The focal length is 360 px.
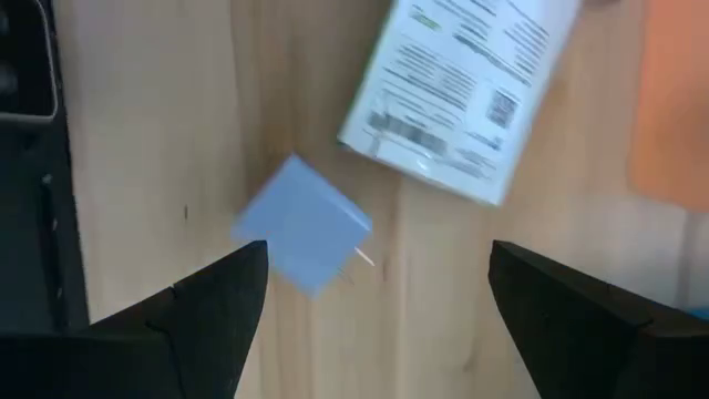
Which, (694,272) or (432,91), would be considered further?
(694,272)

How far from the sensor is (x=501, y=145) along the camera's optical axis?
165mm

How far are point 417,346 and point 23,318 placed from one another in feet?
0.607

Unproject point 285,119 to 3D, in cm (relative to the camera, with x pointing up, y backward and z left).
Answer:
(3.7, -16.4, 3.1)

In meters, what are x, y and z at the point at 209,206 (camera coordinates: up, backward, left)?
(-0.003, -0.164, 0.065)

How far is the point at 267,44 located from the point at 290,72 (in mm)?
15

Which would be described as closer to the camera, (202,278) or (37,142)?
(202,278)

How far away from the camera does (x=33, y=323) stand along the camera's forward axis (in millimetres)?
155

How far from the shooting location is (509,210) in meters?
0.194

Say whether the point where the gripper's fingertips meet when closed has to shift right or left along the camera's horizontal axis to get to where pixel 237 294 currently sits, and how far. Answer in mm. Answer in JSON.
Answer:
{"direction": "left", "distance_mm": 37}

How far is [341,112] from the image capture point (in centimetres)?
16.8

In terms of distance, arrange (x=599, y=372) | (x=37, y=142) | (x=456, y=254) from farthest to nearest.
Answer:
1. (x=456, y=254)
2. (x=37, y=142)
3. (x=599, y=372)

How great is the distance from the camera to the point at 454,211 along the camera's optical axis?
18.8 cm

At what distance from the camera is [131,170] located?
6.10 inches

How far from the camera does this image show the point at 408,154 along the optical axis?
0.148 m

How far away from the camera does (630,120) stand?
7.85 inches

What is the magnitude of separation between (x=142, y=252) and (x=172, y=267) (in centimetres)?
1.5

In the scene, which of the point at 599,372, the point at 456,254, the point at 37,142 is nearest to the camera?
the point at 599,372

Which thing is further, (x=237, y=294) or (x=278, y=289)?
(x=278, y=289)

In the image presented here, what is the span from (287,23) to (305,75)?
0.076 feet

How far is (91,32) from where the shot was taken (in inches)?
5.66

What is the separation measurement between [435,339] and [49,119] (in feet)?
0.675

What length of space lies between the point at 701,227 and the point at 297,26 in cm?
26.5

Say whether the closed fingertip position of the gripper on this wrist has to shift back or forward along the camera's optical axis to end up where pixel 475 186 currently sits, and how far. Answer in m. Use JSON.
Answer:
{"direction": "forward", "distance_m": 0.055}

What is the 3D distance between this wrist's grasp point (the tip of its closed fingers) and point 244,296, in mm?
44

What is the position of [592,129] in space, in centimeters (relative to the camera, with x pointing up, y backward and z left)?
(3.9, -19.6, -13.1)

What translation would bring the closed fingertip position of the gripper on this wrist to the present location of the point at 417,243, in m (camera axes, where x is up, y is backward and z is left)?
(-0.004, -0.078, -0.023)
